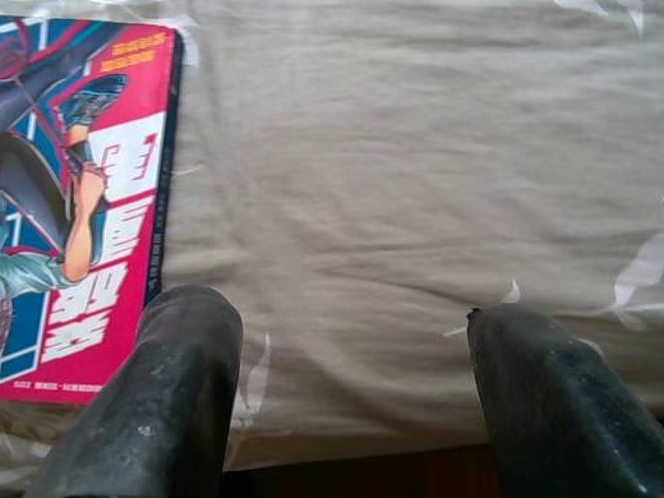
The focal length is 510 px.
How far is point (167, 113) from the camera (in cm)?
27.3
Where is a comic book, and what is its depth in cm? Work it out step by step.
Position in the image: (54, 110)
Edge pixels: (41, 400), (58, 19)
Apparent size = √((58 - 41)² + (400 - 19)²) = 381 px
Actual size ≈ 20.7 cm
Distance = focal length × actual size / apparent size = 510 × 20.7 / 381 = 27.7 cm
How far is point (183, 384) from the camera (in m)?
0.064
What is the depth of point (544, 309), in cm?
28.8
